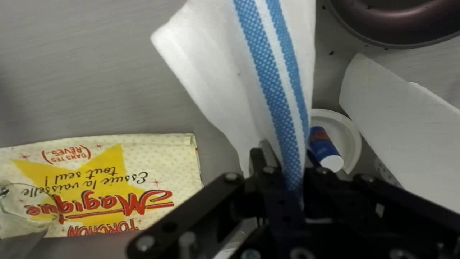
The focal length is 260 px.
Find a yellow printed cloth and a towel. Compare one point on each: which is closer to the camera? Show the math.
Yellow printed cloth: at (115, 178), depth ≈ 56.2 cm
Towel: at (262, 66), depth ≈ 13.4 cm
Compare the depths: 13.4 < 56.2
Answer: towel
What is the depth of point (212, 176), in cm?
57.2
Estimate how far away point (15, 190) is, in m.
0.553
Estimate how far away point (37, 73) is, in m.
0.435
